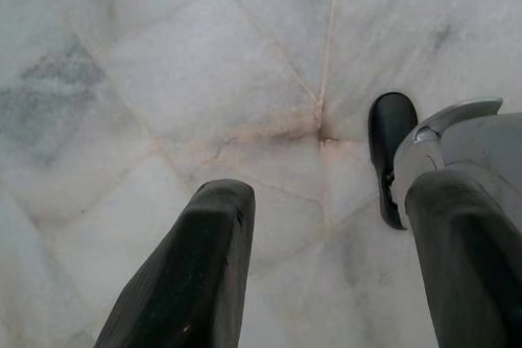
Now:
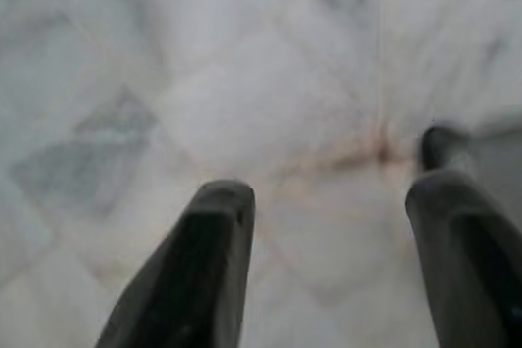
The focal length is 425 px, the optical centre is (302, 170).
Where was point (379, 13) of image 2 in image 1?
out of view
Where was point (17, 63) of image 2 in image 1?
out of view
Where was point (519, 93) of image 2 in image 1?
[463, 85]
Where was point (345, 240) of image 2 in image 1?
[277, 214]
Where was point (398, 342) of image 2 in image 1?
[319, 318]
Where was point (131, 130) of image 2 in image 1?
[77, 81]
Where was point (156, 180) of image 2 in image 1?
[98, 134]
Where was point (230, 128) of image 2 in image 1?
[174, 90]
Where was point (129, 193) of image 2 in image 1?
[72, 145]
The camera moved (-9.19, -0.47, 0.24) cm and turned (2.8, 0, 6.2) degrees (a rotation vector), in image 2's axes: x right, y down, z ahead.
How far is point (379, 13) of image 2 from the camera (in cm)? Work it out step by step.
Match in image 1: out of view, so can't triangulate
Estimated depth ≈ 59.0 cm
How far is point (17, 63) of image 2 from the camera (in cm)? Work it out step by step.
Match in image 1: out of view, so can't triangulate
Estimated depth ≈ 67.0 cm
